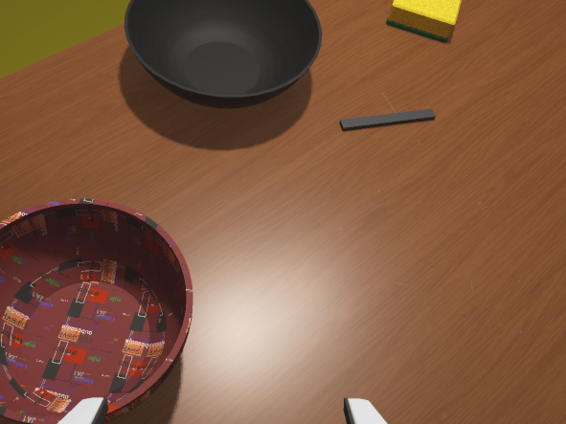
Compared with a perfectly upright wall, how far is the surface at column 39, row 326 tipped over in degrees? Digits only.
90
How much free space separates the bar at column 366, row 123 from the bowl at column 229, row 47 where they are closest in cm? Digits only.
6
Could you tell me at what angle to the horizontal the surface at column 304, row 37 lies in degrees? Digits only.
60
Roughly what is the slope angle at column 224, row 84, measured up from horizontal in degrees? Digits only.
0
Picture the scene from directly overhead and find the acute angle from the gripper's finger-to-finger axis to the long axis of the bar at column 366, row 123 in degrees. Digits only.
14
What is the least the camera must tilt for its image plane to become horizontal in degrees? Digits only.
34
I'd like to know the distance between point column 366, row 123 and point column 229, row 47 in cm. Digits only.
17
